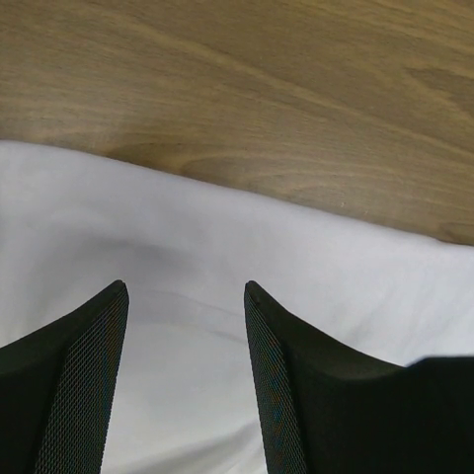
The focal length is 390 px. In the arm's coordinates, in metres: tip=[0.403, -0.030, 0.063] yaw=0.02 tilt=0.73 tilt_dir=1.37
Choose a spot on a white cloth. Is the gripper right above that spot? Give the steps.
White cloth: pixel (3, 232)
Where the gripper would land: (169, 264)
Error right in the image ≈ -0.077 m
Error up in the image ≈ 0.019 m
Image right, in the arm's axes = (cos(yaw), sin(yaw)) = (cos(0.02), sin(0.02)) = (1.000, 0.020)
Image up, in the arm's axes = (-sin(yaw), cos(yaw)) = (-0.020, 1.000)
Move = error right × image right + error up × image up = -0.077 × (1.000, 0.020) + 0.019 × (-0.020, 1.000) = (-0.077, 0.017) m
New position = tip + move = (0.403, -0.030) + (-0.077, 0.017) = (0.326, -0.013) m
Length of the move = √((-0.077)² + 0.017²) = 0.079 m
Lined up (within 0.02 m)? 0.079 ≥ 0.02, so no
